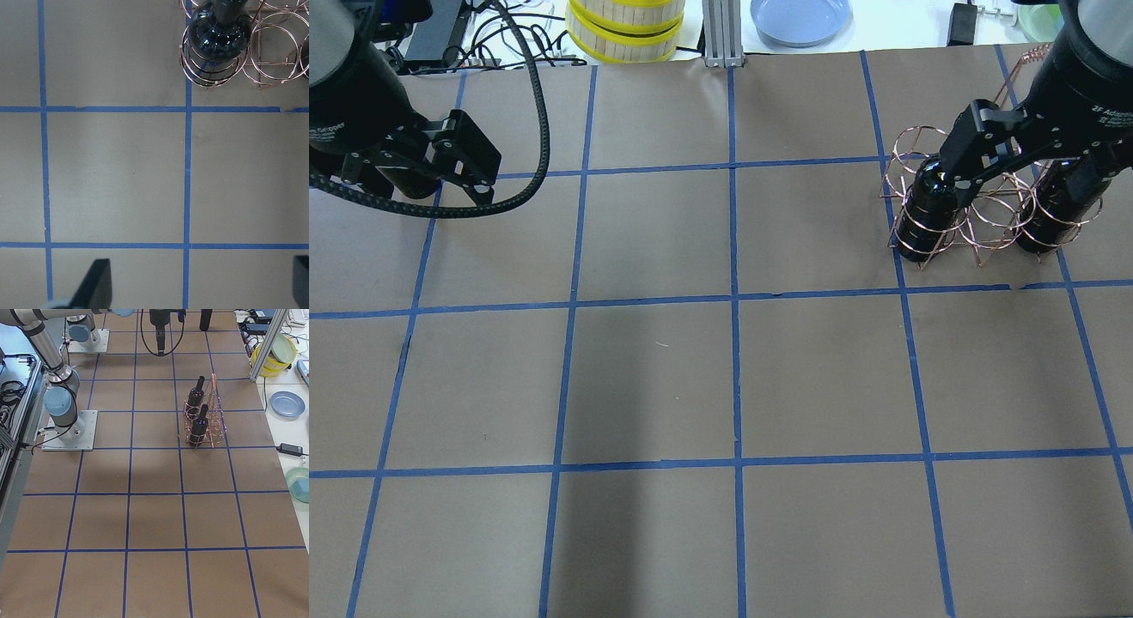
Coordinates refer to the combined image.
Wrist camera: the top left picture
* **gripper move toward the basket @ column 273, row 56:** right: 146 millimeters / up: 181 millimeters / forward: 361 millimeters
